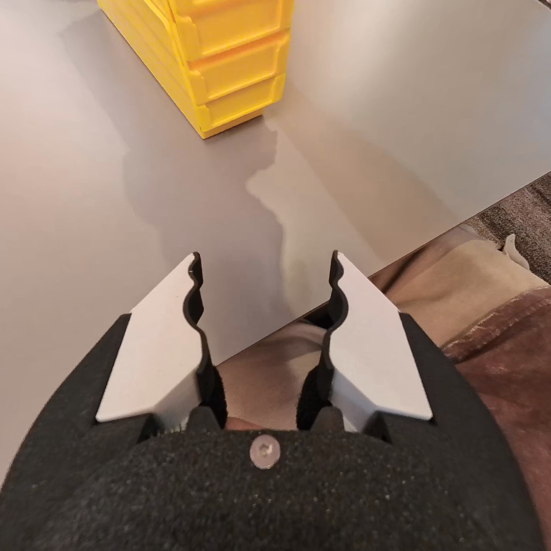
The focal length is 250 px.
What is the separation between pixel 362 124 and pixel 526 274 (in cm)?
25.6

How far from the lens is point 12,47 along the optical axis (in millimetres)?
287

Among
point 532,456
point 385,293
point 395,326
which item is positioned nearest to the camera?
point 395,326

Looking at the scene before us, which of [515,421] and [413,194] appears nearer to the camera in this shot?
[515,421]

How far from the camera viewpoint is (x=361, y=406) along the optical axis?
65 mm

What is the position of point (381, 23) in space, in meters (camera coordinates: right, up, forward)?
(0.156, 0.373, 0.377)

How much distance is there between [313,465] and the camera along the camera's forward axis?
0.156 ft

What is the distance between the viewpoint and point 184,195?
0.793ft

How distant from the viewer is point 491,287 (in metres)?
0.278

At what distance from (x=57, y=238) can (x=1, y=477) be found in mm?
175

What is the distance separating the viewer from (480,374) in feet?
0.787

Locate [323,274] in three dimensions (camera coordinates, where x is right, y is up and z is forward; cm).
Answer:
(4.4, 0.1, 22.8)

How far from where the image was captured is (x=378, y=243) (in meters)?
0.245

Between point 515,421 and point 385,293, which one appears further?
point 385,293

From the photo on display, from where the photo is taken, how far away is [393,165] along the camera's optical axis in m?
0.282

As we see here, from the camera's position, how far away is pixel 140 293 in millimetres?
205

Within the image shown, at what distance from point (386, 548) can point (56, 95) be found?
16.56 inches

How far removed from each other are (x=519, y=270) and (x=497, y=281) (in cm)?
4.0

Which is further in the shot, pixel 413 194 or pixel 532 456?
pixel 413 194

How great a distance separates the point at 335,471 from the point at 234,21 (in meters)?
0.266

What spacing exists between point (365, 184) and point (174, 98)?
22.1 cm

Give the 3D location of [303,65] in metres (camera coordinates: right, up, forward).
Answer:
(0.036, 0.272, 0.327)

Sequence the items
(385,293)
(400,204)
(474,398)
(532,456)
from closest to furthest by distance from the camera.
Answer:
(474,398) → (532,456) → (400,204) → (385,293)
